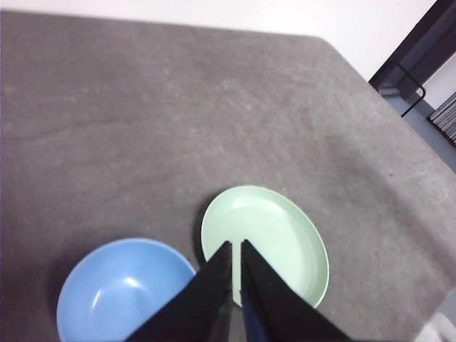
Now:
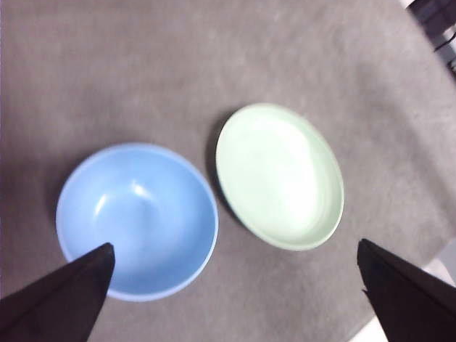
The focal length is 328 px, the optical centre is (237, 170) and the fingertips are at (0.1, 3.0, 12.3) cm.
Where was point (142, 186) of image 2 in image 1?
[133, 277]
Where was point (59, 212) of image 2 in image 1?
[59, 311]
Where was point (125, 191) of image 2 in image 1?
[118, 283]
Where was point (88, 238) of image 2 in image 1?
[86, 332]
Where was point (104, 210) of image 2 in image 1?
[100, 303]
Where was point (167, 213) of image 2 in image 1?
[157, 297]
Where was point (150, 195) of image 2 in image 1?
[140, 284]
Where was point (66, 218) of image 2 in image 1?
[66, 316]
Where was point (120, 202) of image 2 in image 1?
[114, 294]
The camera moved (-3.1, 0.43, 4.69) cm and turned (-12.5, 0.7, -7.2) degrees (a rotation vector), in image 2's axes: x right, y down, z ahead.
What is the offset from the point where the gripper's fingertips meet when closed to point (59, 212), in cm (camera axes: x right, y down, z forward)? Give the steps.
Same point in image 1: (59, 311)
Lens distortion: small
With the camera's turn undone = (59, 311) rotated by (12.5, -0.7, 7.2) degrees = (53, 211)
Parallax in x = 53 - 59 = -6 px, too small to triangulate
Depth ≈ 25.7 cm
Right of the camera ≈ -13.8 cm
Down from the camera ≈ 3.2 cm
From the fingertips = (right, down, depth) - fingertips = (-13.8, 3.2, 25.7) - (0.1, 3.0, 12.3) = (-13.9, 0.2, 13.4) cm
Would closing now pinch that exact spot? no
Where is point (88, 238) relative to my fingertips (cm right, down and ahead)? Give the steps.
Same point in image 1: (86, 332)
Lens distortion: small
With the camera's turn undone = (86, 332) rotated by (12.5, -0.7, 7.2) degrees = (79, 233)
Parallax in x = 79 - 88 = -9 px, too small to triangulate
Depth ≈ 29.3 cm
Right of the camera = (x - centre x) · depth / focal length = (88 - 237) · 29.3 / 328 = -13.3 cm
Down from the camera = (y - centre y) · depth / focal length = (238 - 170) · 29.3 / 328 = 6.1 cm
From the fingertips = (right, down, depth) - fingertips = (-13.3, 6.1, 29.3) - (0.1, 3.0, 12.3) = (-13.4, 3.1, 17.0) cm
Would closing now pinch that exact spot? no
